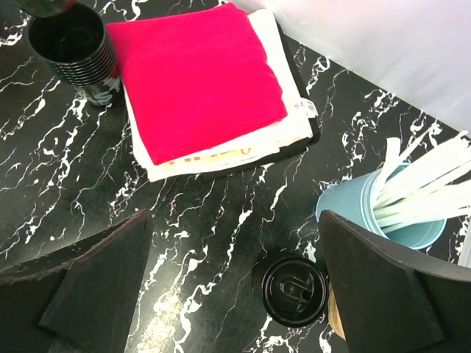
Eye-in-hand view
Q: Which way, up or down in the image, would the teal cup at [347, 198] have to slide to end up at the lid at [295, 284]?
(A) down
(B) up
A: A
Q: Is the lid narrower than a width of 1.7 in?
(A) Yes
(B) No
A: B
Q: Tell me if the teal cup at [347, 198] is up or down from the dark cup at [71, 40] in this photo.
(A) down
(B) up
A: A
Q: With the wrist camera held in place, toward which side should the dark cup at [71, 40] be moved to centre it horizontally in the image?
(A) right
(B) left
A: A
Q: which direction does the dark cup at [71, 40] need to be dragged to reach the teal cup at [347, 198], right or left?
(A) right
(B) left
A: A
